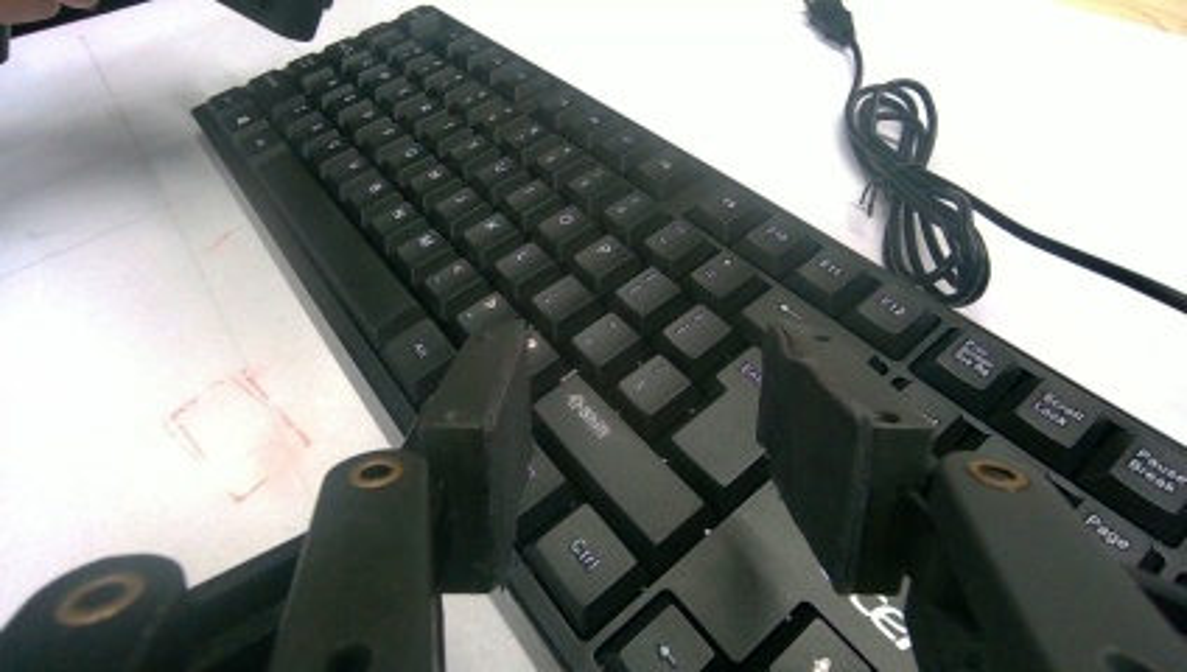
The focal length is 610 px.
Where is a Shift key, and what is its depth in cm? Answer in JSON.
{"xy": [653, 511], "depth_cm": 12.9}
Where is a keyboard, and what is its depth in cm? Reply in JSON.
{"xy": [471, 203], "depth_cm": 19.9}
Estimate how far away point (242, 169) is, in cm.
23.7
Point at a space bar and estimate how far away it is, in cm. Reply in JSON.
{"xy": [382, 303], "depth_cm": 17.6}
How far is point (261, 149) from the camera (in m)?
0.24
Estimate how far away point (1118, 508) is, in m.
0.12
